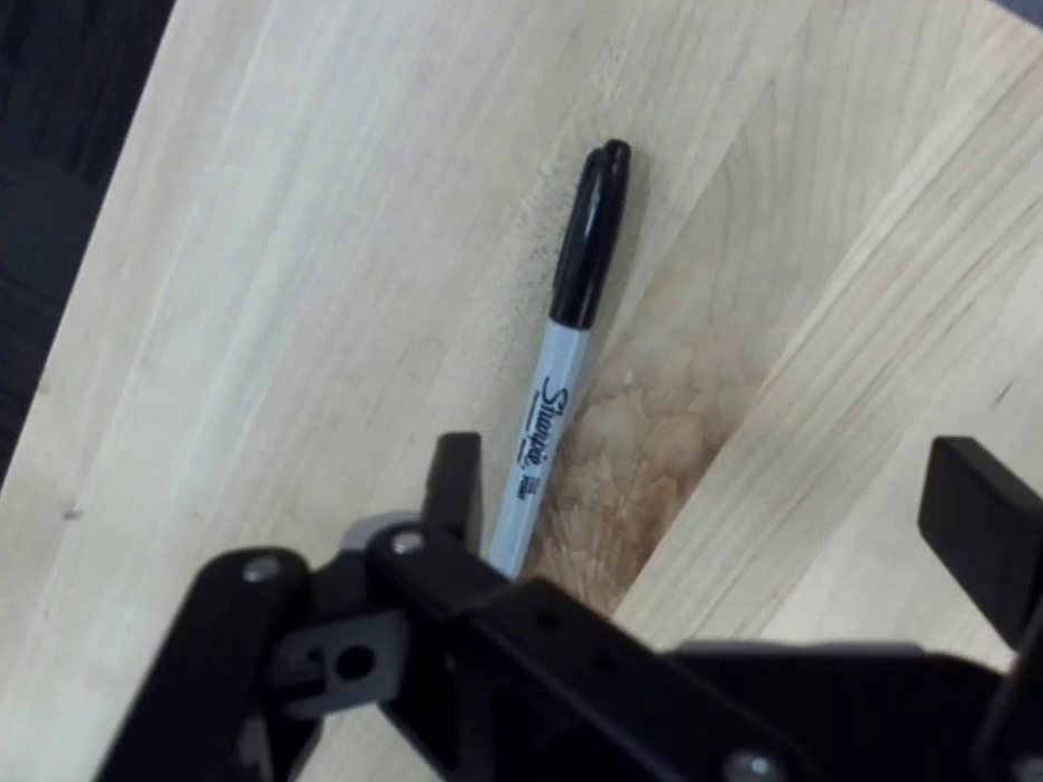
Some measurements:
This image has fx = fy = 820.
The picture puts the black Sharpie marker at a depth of 21.9 cm.
